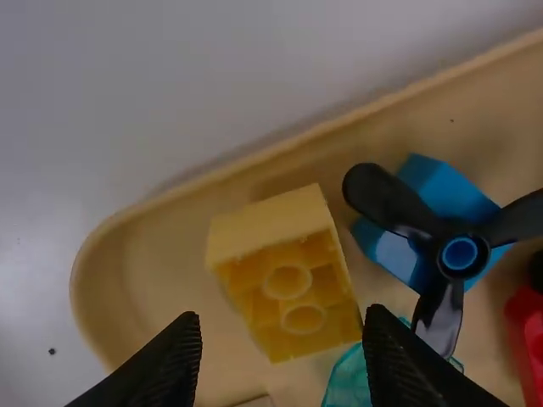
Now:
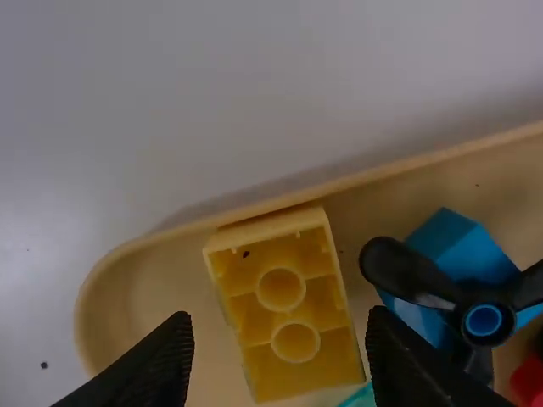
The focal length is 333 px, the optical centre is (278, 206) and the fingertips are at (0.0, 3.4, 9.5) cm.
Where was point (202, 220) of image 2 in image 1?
[191, 182]
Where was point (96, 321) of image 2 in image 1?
[94, 299]
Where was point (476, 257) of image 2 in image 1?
[458, 197]
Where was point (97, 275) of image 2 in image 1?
[88, 250]
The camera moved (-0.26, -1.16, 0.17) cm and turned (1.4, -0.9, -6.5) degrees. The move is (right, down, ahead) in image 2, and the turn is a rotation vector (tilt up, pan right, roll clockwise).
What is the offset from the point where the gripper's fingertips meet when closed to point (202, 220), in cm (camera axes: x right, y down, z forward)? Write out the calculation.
Same point in image 1: (191, 182)
Lens distortion: small
Corrected for the turn = (191, 182) rotated by (-1.4, 0.9, 6.5) degrees = (199, 181)
Shift in y = 181 - 220 = -39 px
Pixels from centre = 181 - 206 = -25 px
Depth = (focal length * move down - pixels from centre * move ahead) / shift = (333 * (-1.16) - (-25) * 0.17) / (-39) = (-386.28 - (-4.25)) / (-39) = -382.03 / (-39) = 9.8 cm
Right of the camera = (x - centre x) * depth / focal length = (202 - 278) * 9.8 / 333 = -2.2 cm
Down from the camera = (y - centre y) * depth / focal length = (220 - 206) * 9.8 / 333 = 0.4 cm
From the fingertips = (right, down, depth) - fingertips = (-2.2, 0.4, 9.8) - (0.0, 3.4, 9.5) = (-2.2, -3.0, 0.3) cm
Between the fingers? no
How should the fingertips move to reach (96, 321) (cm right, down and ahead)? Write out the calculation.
Same point in image 1: (94, 299)
Lens distortion: small
Corrected for the turn = (94, 299) rotated by (-1.4, 0.9, 6.5) degrees = (90, 286)
Shift in y = 286 - 321 = -35 px
Pixels from centre = 286 - 206 = 80 px
Depth = (focal length * move down - pixels from centre * move ahead) / shift = (333 * (-1.16) - 80 * 0.17) / (-35) = (-386.28 - 13.6) / (-35) = -399.88 / (-35) = 11.4 cm
Right of the camera = (x - centre x) * depth / focal length = (96 - 278) * 11.4 / 333 = -6.2 cm
Down from the camera = (y - centre y) * depth / focal length = (321 - 206) * 11.4 / 333 = 3.9 cm
From the fingertips = (right, down, depth) - fingertips = (-6.2, 3.9, 11.4) - (0.0, 3.4, 9.5) = (-6.2, 0.5, 1.9) cm
Between the fingers? no
